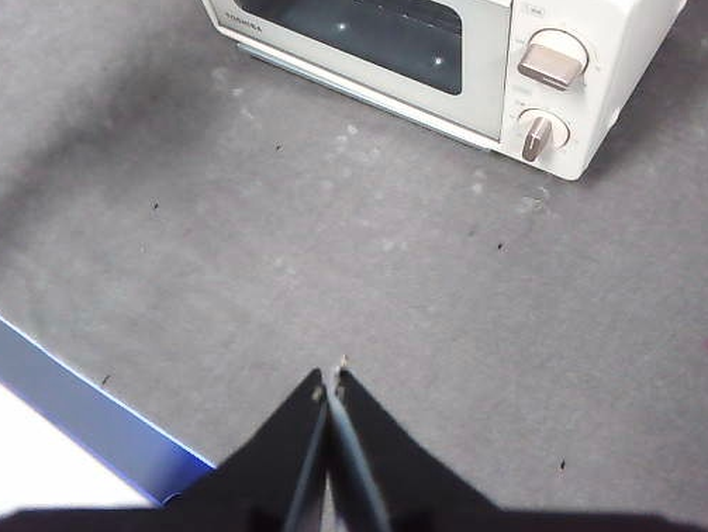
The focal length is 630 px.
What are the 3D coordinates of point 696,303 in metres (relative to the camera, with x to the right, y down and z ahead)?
(0.243, 0.027, 0.464)

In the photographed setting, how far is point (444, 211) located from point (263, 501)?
17.93 inches

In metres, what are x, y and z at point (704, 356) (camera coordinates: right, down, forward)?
(0.241, 0.062, 0.449)

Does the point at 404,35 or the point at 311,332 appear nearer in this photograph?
the point at 404,35

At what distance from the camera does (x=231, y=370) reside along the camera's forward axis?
19.37 inches

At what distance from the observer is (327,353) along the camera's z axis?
487 mm

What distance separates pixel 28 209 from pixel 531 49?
0.459 metres

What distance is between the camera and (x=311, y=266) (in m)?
0.518

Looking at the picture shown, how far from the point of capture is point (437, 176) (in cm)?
53.4

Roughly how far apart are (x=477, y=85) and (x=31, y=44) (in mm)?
492

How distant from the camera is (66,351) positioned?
518 millimetres

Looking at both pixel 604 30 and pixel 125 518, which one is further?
pixel 604 30

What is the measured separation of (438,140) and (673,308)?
0.225 meters

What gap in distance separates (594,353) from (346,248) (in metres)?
0.202

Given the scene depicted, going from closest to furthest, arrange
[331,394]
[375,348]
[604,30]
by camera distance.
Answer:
[331,394]
[604,30]
[375,348]

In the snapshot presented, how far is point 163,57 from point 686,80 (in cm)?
47.7

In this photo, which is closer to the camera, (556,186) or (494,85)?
(494,85)

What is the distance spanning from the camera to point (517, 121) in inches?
17.88

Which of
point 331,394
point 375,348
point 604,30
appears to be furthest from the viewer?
point 375,348

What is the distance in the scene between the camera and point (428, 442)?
45.1 cm

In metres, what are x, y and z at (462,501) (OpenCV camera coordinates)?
(0.014, 0.030, 0.082)

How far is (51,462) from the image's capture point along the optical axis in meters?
0.483

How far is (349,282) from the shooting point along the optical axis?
508mm
